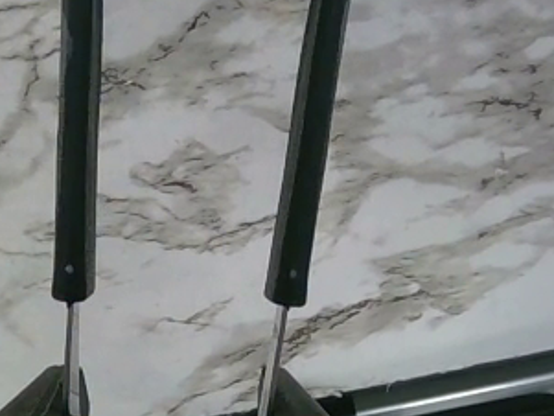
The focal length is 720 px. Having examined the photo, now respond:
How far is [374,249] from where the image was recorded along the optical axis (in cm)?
25.1

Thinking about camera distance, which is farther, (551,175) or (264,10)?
(551,175)

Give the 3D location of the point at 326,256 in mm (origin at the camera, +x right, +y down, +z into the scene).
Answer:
(17, 17, 251)

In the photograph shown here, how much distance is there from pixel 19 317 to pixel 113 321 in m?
0.034

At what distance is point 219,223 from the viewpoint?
0.774ft

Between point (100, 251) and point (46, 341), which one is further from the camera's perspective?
point (46, 341)

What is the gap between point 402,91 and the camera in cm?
21.5

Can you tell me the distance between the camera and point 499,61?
0.214 m

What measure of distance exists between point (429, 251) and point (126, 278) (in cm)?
10.5

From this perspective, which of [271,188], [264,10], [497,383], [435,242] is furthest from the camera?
[497,383]

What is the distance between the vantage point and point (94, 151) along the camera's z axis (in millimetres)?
118

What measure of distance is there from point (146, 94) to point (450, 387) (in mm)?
181

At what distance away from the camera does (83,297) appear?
0.380 ft

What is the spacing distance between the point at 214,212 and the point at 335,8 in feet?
0.399

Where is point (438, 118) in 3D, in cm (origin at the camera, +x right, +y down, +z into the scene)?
(4.7, -2.6, 22.3)

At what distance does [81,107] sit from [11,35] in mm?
90

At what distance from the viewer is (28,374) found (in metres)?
0.269

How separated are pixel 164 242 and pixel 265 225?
0.034m

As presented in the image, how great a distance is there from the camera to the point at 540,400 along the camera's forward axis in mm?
315

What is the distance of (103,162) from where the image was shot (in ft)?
0.710

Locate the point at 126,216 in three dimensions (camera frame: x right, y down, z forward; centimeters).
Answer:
(-4.9, 0.3, 23.0)

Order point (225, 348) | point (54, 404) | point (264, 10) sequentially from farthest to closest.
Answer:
point (225, 348) → point (264, 10) → point (54, 404)

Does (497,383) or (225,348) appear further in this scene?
(497,383)
